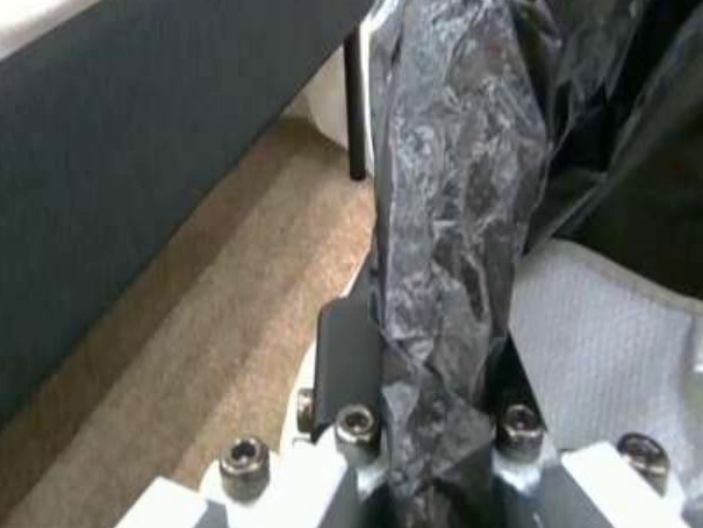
Compared to the spot at pixel 83,211, how much farther from the lens is the spot at pixel 189,23?
around 0.07 meters
what's the real distance the spot at pixel 83,211 to the spot at pixel 519,152
around 0.35 meters
how far away is the spot at pixel 157,370 from the camera in this shot
around 0.64 meters
